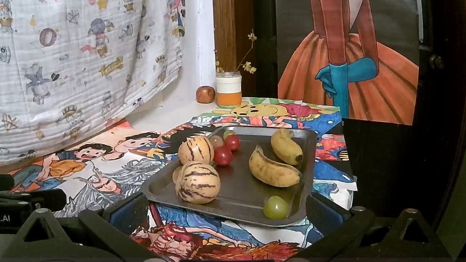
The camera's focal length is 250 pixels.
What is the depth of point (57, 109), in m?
0.379
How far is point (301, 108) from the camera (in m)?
0.713
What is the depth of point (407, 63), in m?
0.740
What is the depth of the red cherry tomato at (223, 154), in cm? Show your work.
Physical size ≈ 3.1 cm
Edges: (223, 146), (223, 166)
Size in pixels = 166 − 146 = 20 px
Depth = focal length × physical size / size in pixels = 250 × 3.1 / 20 = 38.8 cm
